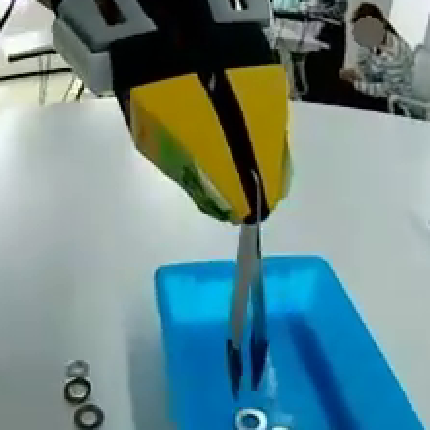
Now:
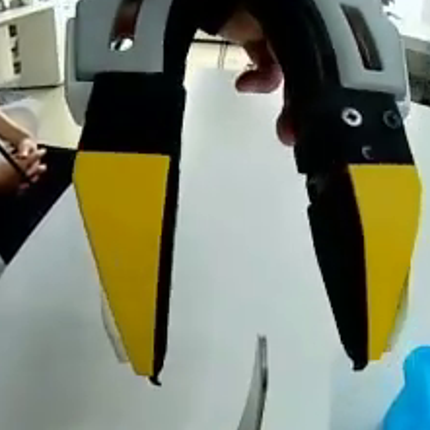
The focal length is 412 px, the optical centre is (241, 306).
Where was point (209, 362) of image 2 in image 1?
[38, 321]
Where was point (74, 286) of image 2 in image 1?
out of view
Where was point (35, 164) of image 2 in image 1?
out of view
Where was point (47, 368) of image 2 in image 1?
out of view
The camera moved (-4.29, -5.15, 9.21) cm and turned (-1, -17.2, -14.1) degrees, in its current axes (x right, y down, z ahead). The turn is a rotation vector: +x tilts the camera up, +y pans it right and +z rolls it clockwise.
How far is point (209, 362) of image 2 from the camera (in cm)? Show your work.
Match in image 1: (38, 321)
Lens distortion: too large to triangulate
Depth ≈ 22.3 cm
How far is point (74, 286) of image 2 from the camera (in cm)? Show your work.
Match in image 1: out of view, so can't triangulate
Depth ≈ 25.3 cm
